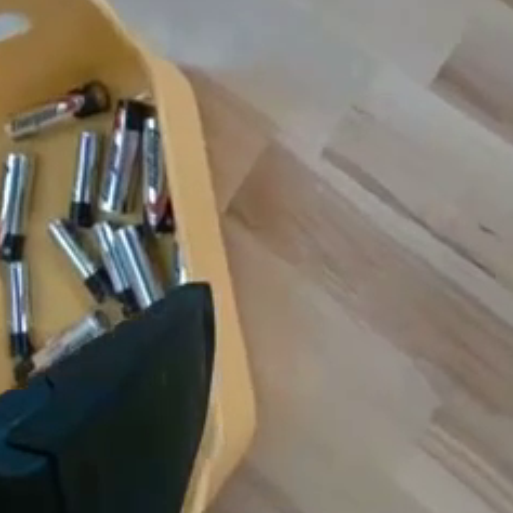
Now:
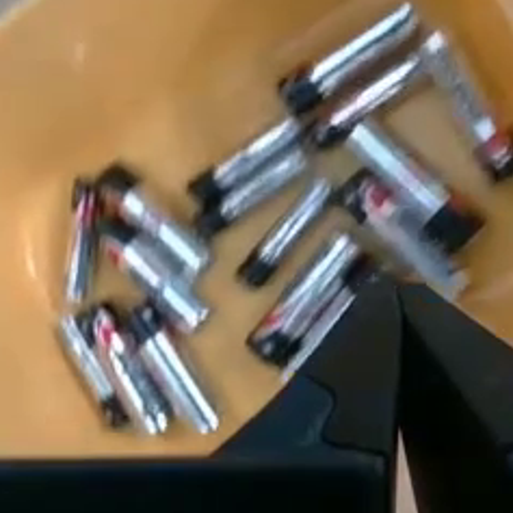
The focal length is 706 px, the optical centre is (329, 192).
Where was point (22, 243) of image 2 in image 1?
out of view
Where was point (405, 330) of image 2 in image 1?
on the gripper
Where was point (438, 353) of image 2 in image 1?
on the gripper
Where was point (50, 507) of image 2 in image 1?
on the gripper
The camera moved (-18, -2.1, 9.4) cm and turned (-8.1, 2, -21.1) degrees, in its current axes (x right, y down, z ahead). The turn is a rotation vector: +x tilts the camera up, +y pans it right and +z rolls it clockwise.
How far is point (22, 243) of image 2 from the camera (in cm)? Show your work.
In image 1: out of view, so can't triangulate
Estimated depth ≈ 26.3 cm
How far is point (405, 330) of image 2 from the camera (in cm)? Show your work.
In image 1: it moves with the camera, so can't triangulate
Estimated depth ≈ 8.7 cm
